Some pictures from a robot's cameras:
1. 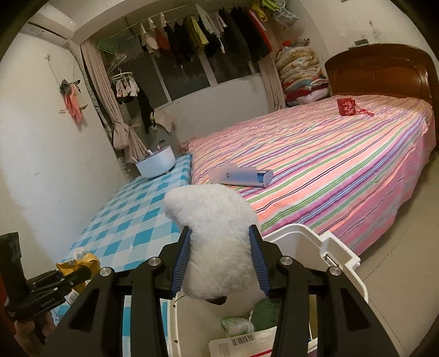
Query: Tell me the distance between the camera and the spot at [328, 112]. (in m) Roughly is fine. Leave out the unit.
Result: 0.8
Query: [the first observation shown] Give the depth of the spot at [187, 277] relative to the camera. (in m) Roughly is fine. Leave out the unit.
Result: 0.1
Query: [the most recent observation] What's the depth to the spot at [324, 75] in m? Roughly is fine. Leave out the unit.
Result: 1.8
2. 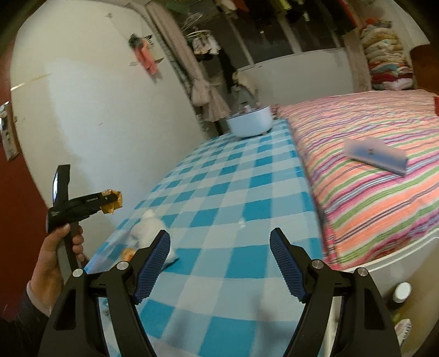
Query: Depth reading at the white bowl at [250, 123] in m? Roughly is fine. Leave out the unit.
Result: 0.7
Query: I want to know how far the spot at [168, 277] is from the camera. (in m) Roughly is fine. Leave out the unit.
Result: 0.2
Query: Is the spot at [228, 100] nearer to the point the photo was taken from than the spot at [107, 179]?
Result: no
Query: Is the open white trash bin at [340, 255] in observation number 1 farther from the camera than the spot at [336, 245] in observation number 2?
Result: no
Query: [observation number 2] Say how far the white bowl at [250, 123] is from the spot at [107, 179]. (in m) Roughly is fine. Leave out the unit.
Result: 0.7
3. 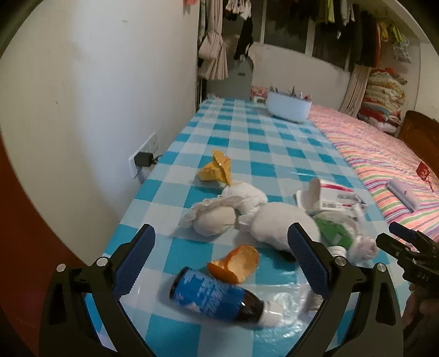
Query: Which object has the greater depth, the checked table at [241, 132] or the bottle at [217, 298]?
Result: checked table
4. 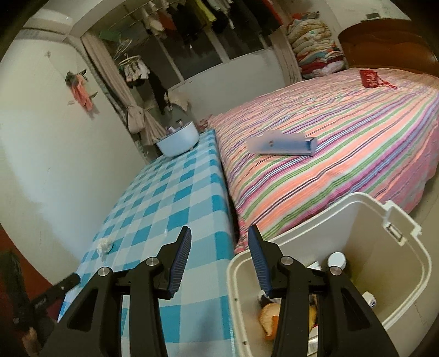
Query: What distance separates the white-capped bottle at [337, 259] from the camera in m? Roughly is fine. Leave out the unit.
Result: 0.2
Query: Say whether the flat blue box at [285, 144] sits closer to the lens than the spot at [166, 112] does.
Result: yes
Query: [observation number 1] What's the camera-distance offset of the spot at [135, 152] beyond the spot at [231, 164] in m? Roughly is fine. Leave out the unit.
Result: 1.4
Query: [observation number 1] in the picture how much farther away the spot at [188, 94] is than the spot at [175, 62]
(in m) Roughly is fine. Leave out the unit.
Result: 0.5
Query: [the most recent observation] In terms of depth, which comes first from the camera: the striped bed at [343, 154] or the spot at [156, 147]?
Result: striped bed at [343, 154]
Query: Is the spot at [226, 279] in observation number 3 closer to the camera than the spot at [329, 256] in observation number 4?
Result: yes
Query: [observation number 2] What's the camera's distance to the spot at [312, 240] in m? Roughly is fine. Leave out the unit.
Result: 0.2
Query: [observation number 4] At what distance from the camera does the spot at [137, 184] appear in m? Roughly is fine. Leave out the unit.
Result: 0.8
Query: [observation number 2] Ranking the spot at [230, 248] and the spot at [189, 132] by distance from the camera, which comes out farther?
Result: spot at [189, 132]
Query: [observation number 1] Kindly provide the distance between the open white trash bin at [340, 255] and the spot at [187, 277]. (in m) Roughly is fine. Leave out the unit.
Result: 0.2
